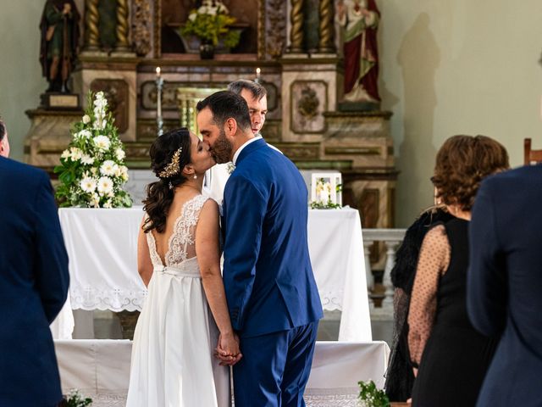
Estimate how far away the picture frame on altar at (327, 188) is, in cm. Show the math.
Opposite edges: (326, 172), (326, 208)
Actual size: about 24.7 cm
Apparent size = 208 - 172 = 36 px
Focal length: about 980 px
Distance = focal length * actual size / apparent size = 980 * 24.7 / 36 = 672.4 cm
